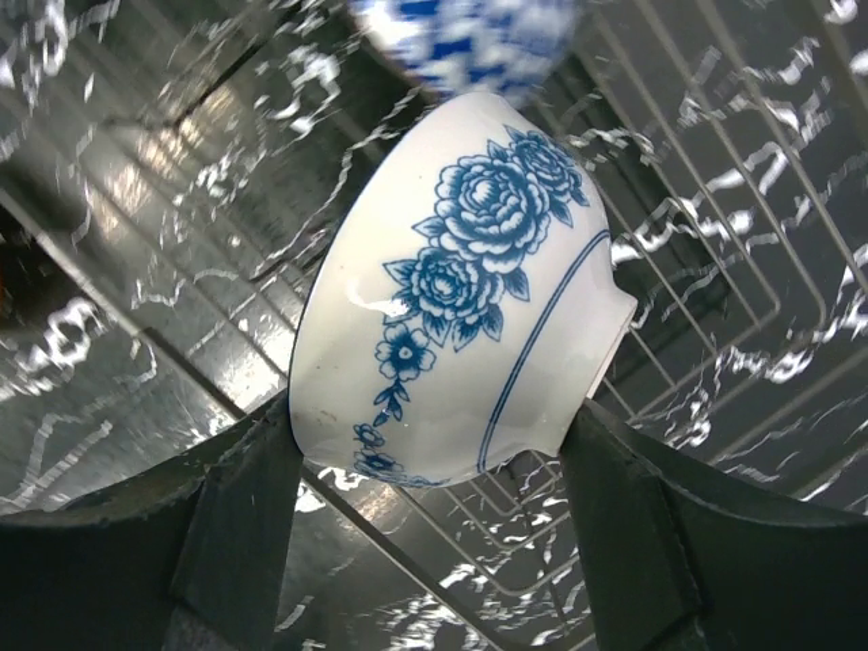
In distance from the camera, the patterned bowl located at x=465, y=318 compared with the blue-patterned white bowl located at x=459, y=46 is closer.
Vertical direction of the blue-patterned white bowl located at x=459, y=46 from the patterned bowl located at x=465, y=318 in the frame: up
